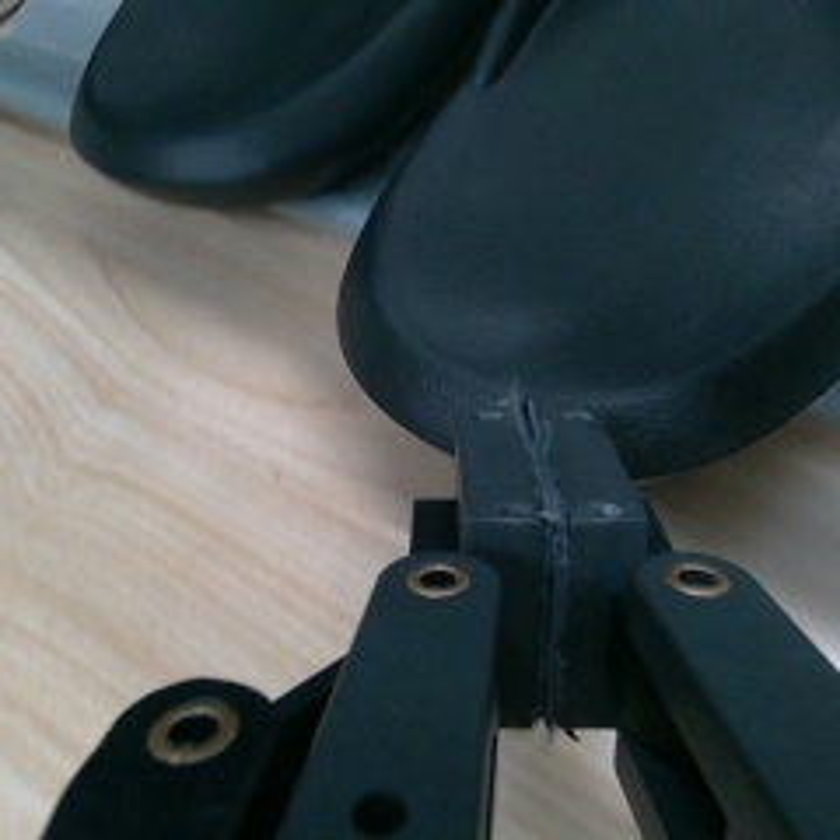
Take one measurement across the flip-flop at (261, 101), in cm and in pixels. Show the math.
Real size ≈ 8.1 cm
Endpoints: (78, 101), (435, 101)
Size in the image = 435 − 78 = 357 px
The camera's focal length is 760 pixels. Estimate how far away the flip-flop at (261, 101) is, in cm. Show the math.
Distance from the camera = focal length × real size ÷ size in the image = 760 × 8.1 ÷ 357 = 17.2 cm
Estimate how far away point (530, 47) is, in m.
0.164
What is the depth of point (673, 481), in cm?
14.1
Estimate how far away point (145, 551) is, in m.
0.153
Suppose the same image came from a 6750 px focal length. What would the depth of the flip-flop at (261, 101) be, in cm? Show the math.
Distance from the camera = focal length × real size ÷ size in the image = 6750 × 8.1 ÷ 357 = 153.2 cm
